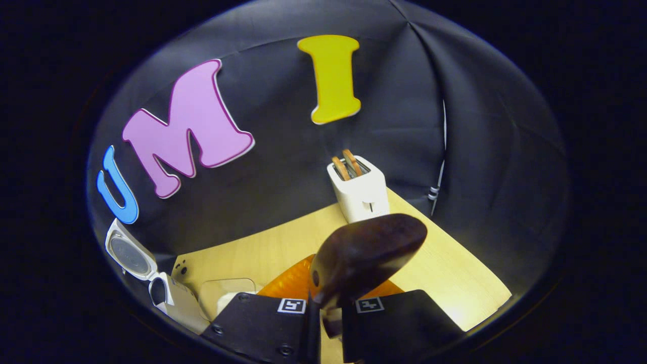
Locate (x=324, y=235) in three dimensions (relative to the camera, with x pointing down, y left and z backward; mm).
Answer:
(168, -2, -478)

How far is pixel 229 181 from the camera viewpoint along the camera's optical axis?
40.0 cm

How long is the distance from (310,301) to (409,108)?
0.574 metres

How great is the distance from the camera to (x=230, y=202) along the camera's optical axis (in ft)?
1.460

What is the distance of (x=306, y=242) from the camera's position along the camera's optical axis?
472mm

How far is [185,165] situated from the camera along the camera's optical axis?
0.967 feet

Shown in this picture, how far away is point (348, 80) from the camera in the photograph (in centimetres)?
34.5

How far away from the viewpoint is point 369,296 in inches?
2.79

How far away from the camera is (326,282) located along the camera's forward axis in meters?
0.060

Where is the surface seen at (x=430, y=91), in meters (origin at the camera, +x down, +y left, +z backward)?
(-0.359, -0.352, -0.360)

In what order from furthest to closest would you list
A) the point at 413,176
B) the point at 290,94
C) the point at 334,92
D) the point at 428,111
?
1. the point at 413,176
2. the point at 428,111
3. the point at 334,92
4. the point at 290,94

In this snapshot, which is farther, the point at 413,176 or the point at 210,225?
the point at 413,176

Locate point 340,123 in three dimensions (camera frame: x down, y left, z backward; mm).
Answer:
(-212, -49, -442)

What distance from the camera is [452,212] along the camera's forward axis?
1.631 feet

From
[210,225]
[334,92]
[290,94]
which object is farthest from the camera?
[210,225]

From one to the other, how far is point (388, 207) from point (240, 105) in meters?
0.471

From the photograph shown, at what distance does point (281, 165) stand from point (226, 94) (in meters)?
0.266

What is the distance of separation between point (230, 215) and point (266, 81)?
46.3cm

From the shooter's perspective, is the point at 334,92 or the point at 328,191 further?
the point at 328,191

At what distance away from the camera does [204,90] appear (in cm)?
21.3

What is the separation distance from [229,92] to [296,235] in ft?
1.640

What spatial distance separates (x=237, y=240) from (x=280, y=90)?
0.612 meters
